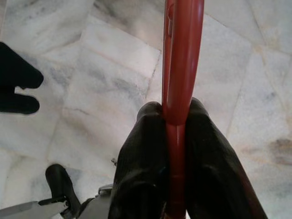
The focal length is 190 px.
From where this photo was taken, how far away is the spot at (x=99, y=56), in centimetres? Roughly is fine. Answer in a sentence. The estimated depth of the spot at (x=99, y=56) from the camera is 69 centimetres.
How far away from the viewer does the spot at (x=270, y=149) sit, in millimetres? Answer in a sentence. From where the picture was taken, the spot at (x=270, y=149) is about 666 millimetres away.
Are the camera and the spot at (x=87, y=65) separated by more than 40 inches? no
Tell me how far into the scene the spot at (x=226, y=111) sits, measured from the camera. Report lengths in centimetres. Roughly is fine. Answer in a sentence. The depth of the spot at (x=226, y=111) is 68 centimetres.
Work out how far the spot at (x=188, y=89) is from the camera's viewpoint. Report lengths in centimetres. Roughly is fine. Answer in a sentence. The z-distance from the camera to the spot at (x=188, y=89) is 6 centimetres.
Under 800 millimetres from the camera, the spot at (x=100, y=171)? yes
